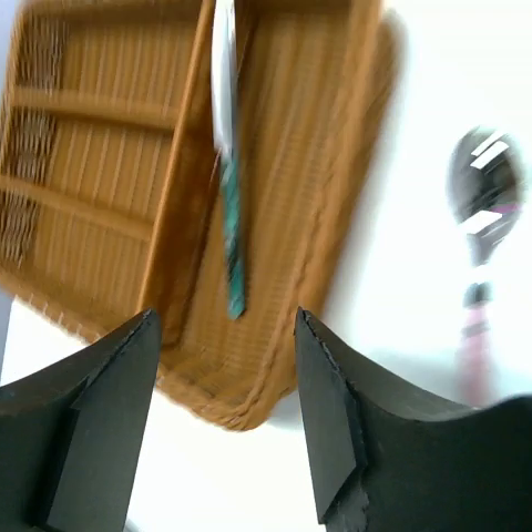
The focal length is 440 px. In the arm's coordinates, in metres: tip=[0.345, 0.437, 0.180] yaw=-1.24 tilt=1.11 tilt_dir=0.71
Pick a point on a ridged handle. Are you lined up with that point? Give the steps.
Ridged handle: pixel (228, 165)
Spot straight below the gripper: (383, 318)
Offset right in the image ≈ -0.090 m
Offset up in the image ≈ 0.105 m
Image right, in the arm's axes = (cos(yaw), sin(yaw)) = (cos(-1.24), sin(-1.24)) = (0.325, -0.946)
Image up, in the arm's axes = (-sin(yaw), cos(yaw)) = (0.946, 0.325)
Move = offset right · image right + offset up · image up = -0.090 · (0.325, -0.946) + 0.105 · (0.946, 0.325) = (0.070, 0.119) m
New position = tip + move = (0.345, 0.437) + (0.070, 0.119) = (0.415, 0.556) m
Length of the move = √(0.070² + 0.119²) = 0.138 m
Lined up (within 0.02 m)? 0.138 ≥ 0.02, so no
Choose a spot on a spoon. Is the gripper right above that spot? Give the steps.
Spoon: pixel (484, 194)
Spot straight below the gripper: (383, 318)
Offset right in the image ≈ 0.062 m
Offset up in the image ≈ 0.067 m
Image right, in the arm's axes = (cos(yaw), sin(yaw)) = (cos(-1.24), sin(-1.24)) = (0.325, -0.946)
Image up, in the arm's axes = (-sin(yaw), cos(yaw)) = (0.946, 0.325)
Move = offset right · image right + offset up · image up = 0.062 · (0.325, -0.946) + 0.067 · (0.946, 0.325) = (0.084, -0.037) m
New position = tip + move = (0.345, 0.437) + (0.084, -0.037) = (0.429, 0.400) m
Length of the move = √(0.084² + (-0.037)²) = 0.092 m
Lined up (within 0.02 m)? 0.092 ≥ 0.02, so no
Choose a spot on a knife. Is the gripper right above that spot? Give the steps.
Knife: pixel (224, 61)
Spot straight below the gripper: (383, 318)
Offset right in the image ≈ -0.080 m
Offset up in the image ≈ 0.169 m
Image right, in the arm's axes = (cos(yaw), sin(yaw)) = (cos(-1.24), sin(-1.24)) = (0.325, -0.946)
Image up, in the arm's axes = (-sin(yaw), cos(yaw)) = (0.946, 0.325)
Move = offset right · image right + offset up · image up = -0.080 · (0.325, -0.946) + 0.169 · (0.946, 0.325) = (0.134, 0.131) m
New position = tip + move = (0.345, 0.437) + (0.134, 0.131) = (0.479, 0.568) m
Length of the move = √(0.134² + 0.131²) = 0.187 m
Lined up (within 0.02 m)? 0.187 ≥ 0.02, so no
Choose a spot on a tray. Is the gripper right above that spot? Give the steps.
Tray: pixel (103, 213)
Spot straight below the gripper: (383, 318)
Offset right in the image ≈ -0.215 m
Offset up in the image ≈ 0.085 m
Image right, in the arm's axes = (cos(yaw), sin(yaw)) = (cos(-1.24), sin(-1.24)) = (0.325, -0.946)
Image up, in the arm's axes = (-sin(yaw), cos(yaw)) = (0.946, 0.325)
Move = offset right · image right + offset up · image up = -0.215 · (0.325, -0.946) + 0.085 · (0.946, 0.325) = (0.011, 0.231) m
New position = tip + move = (0.345, 0.437) + (0.011, 0.231) = (0.356, 0.668) m
Length of the move = √(0.011² + 0.231²) = 0.231 m
Lined up (within 0.02 m)? 0.231 ≥ 0.02, so no
